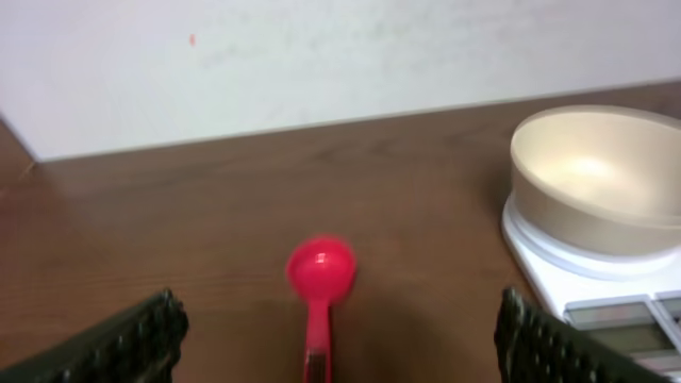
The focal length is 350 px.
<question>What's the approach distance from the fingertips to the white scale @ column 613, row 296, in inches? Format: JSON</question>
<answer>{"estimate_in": 5.6}</answer>
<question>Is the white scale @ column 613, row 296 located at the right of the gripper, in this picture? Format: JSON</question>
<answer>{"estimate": true}</answer>
